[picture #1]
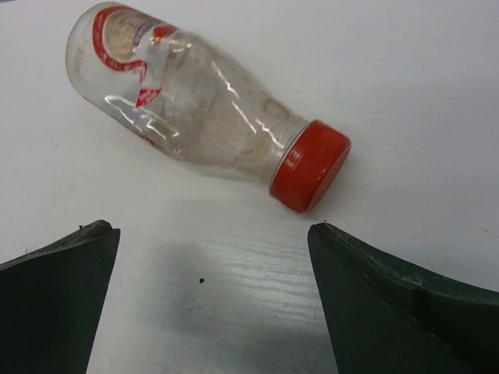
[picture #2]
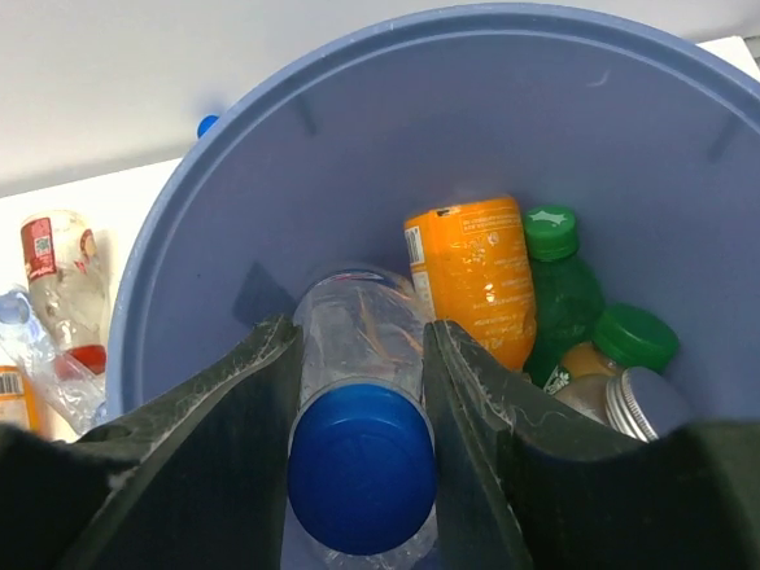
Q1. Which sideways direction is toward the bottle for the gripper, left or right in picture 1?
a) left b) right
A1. a

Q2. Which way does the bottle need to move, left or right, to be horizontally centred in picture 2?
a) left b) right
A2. a

